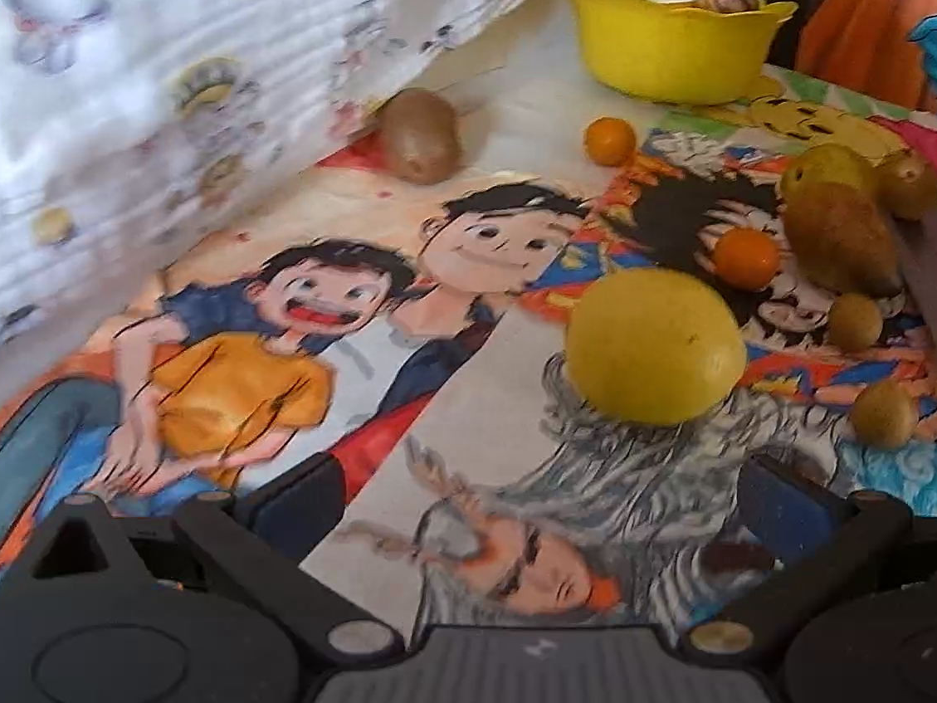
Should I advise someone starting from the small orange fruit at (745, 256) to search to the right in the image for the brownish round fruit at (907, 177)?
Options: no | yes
yes
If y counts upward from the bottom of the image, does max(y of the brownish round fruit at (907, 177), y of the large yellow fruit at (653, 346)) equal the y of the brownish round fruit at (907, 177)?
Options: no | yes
yes
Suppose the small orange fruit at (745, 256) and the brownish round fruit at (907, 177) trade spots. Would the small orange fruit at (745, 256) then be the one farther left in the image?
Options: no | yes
no
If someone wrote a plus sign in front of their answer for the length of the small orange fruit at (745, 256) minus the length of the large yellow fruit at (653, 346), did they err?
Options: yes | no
yes
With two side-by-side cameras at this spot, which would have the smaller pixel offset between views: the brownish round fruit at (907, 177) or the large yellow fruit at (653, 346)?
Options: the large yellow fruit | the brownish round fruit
the brownish round fruit
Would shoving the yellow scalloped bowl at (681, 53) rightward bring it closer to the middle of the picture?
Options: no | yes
no
